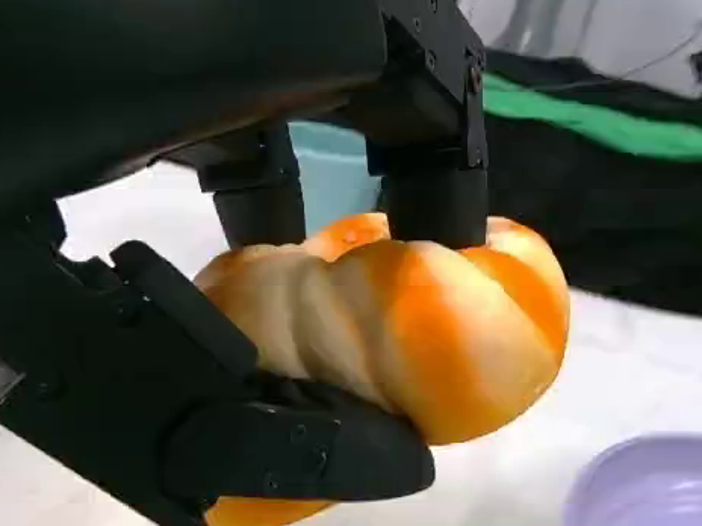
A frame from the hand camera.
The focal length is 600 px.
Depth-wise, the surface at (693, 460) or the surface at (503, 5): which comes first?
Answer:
surface at (693, 460)
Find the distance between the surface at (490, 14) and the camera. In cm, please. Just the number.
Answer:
178.0
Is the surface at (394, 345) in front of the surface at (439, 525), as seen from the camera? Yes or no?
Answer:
Yes
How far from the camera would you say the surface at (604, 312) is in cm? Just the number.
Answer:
43.3
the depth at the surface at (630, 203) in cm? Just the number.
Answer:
60.9
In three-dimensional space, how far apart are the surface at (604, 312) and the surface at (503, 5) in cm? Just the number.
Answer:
159.6
